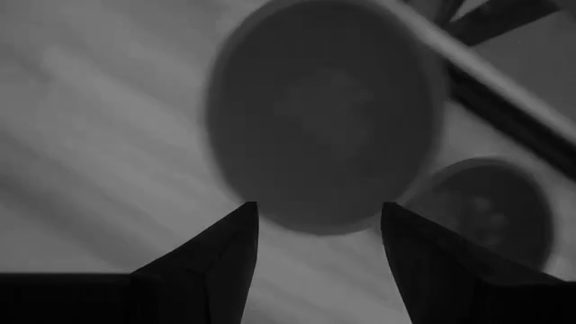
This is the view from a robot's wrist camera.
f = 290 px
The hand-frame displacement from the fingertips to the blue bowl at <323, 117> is 1.8 centimeters to the right, 0.5 centimeters up and 14.7 centimeters forward.
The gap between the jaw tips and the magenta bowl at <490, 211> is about 21.6 centimeters.
